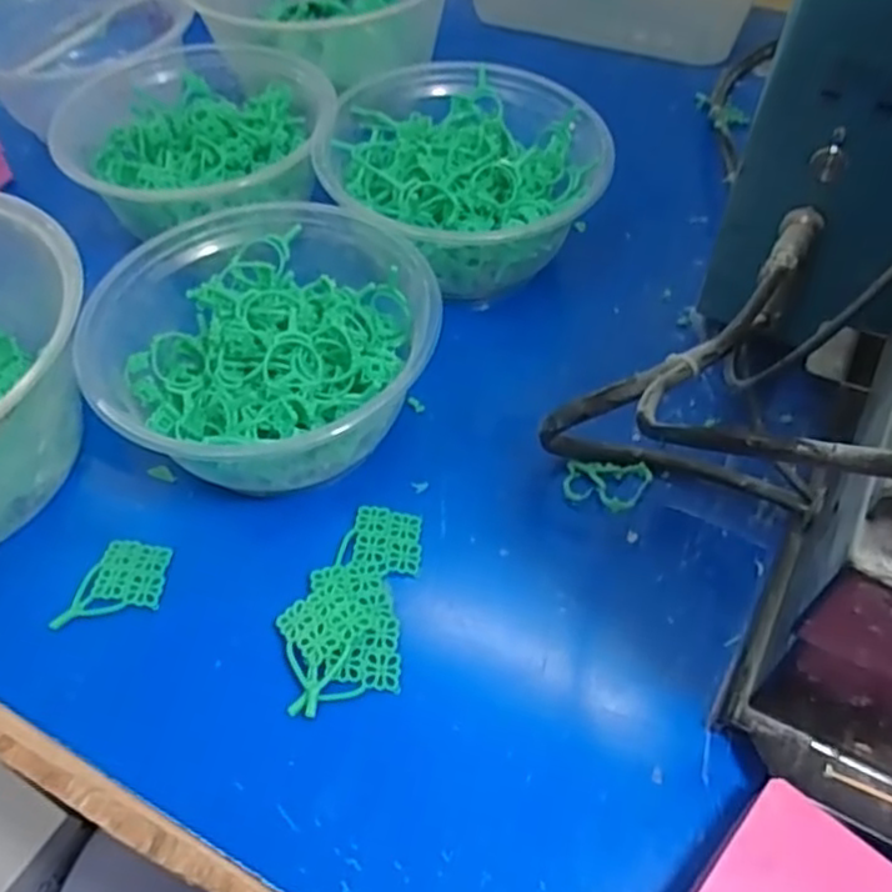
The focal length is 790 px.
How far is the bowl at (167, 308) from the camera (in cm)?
32.9
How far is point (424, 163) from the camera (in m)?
0.36
